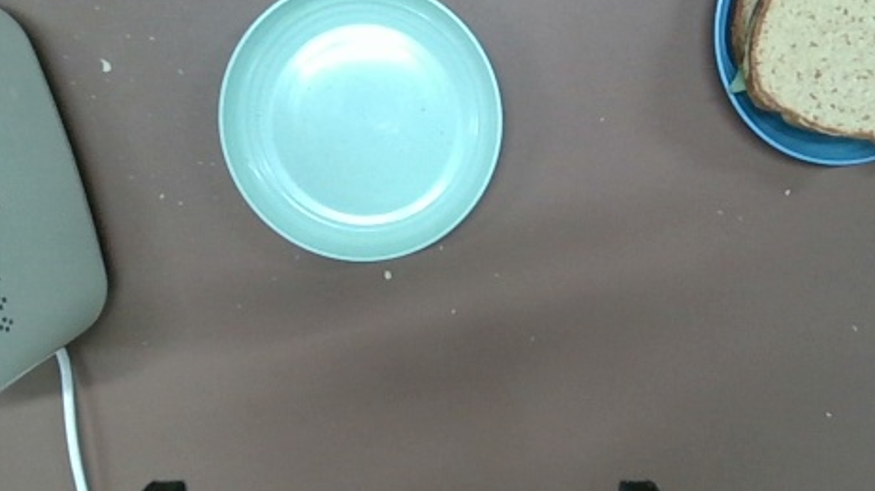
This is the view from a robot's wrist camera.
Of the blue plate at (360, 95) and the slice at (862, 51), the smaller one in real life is the slice.
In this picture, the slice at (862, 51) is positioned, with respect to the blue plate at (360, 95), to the right.
